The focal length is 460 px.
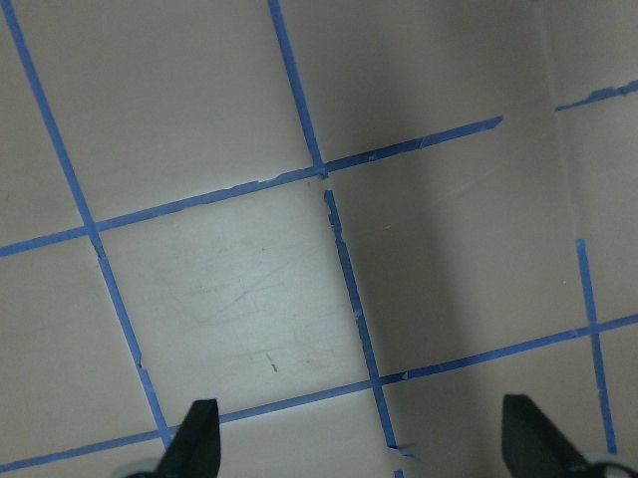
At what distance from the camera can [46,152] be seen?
0.455 metres

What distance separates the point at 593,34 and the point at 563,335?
0.306 meters

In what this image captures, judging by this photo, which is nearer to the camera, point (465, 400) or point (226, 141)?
point (226, 141)

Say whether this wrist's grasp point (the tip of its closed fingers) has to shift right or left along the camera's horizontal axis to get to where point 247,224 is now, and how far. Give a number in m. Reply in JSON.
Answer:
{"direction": "left", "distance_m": 0.088}

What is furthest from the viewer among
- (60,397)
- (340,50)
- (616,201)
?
(60,397)

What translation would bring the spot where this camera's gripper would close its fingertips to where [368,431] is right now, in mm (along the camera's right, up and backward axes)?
(40, -157, -359)

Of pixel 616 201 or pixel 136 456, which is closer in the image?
pixel 616 201

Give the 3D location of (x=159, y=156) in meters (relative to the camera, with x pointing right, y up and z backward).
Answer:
(-0.161, 0.083, -0.457)

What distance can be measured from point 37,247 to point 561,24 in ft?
1.846

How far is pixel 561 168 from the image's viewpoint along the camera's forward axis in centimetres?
46.5

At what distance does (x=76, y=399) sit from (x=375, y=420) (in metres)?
0.331

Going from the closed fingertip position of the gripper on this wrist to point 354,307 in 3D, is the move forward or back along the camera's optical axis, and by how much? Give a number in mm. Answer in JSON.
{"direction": "forward", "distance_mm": 330}

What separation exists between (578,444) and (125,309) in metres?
0.527

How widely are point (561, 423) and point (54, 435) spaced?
1.870 feet

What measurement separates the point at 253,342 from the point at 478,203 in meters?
0.276

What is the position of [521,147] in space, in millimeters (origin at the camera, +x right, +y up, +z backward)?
(199, 93, -460)

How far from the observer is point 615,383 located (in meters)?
0.511

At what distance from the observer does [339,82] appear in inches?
17.54

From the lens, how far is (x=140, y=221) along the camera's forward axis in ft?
1.540

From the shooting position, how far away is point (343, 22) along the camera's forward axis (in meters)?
0.435

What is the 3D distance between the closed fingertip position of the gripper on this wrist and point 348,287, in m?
0.326

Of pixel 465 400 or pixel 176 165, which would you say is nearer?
pixel 176 165

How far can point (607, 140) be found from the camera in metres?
0.460

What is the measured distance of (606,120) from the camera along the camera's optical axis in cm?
45.6

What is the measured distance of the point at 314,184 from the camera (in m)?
0.464

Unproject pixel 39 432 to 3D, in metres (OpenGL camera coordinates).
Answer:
(-0.316, -0.215, -0.514)

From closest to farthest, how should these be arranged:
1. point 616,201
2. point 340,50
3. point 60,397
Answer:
point 340,50, point 616,201, point 60,397
